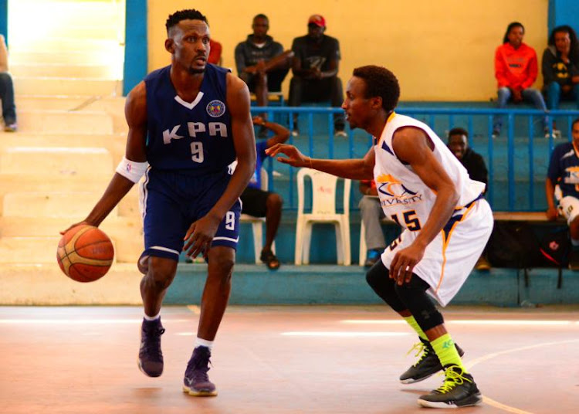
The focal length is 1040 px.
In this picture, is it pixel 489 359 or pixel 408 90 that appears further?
pixel 408 90

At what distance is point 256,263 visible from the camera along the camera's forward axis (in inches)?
398

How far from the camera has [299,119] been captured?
12453 millimetres

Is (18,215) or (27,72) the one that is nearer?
(18,215)

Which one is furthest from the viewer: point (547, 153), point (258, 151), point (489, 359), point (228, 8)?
point (228, 8)

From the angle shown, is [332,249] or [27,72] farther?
[27,72]

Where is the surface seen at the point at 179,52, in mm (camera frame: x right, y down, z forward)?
(-520, -732, 4922)

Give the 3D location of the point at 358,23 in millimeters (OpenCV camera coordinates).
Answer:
(936, -2485, 14102)

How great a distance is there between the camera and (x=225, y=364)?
588 cm

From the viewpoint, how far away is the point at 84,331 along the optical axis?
7.47m

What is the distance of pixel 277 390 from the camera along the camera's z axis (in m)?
4.98

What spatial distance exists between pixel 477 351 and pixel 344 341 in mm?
939

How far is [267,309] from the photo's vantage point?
932cm

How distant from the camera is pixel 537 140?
12023mm

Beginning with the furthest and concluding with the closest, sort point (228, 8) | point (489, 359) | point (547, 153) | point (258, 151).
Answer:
point (228, 8) > point (547, 153) > point (258, 151) > point (489, 359)

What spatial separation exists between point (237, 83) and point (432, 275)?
1314mm

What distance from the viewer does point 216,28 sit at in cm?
1380

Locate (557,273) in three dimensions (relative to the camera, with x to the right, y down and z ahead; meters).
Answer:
(2.57, 0.63, 9.96)

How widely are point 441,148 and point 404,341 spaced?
8.34 ft

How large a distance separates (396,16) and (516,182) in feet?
12.8

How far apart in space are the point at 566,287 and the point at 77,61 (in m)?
6.96

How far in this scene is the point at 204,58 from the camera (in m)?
4.92

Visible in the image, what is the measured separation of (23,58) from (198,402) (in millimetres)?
9651
